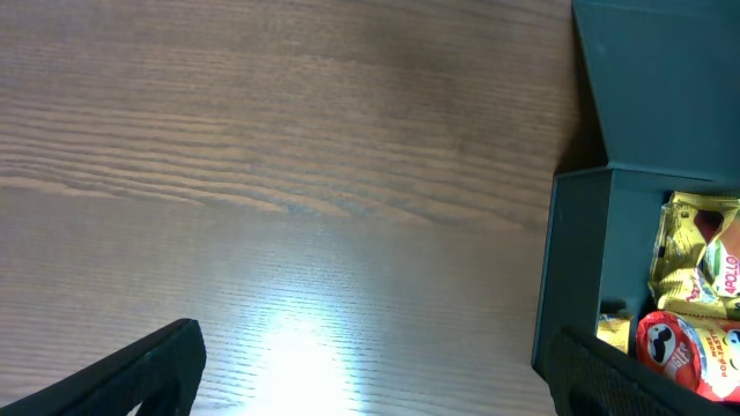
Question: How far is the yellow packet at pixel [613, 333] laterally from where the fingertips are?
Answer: 20.7cm to the right

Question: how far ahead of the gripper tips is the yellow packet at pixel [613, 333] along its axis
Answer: 17.0cm

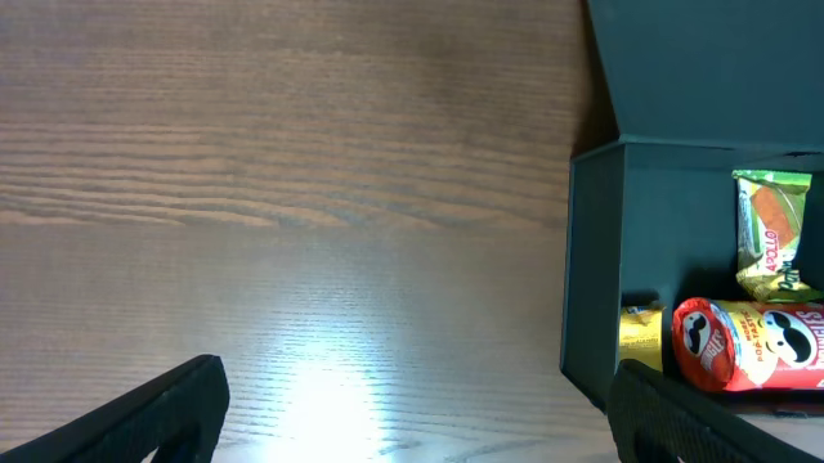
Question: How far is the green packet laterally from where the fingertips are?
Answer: 28.8cm to the right

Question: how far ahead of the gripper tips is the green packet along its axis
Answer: 24.6cm

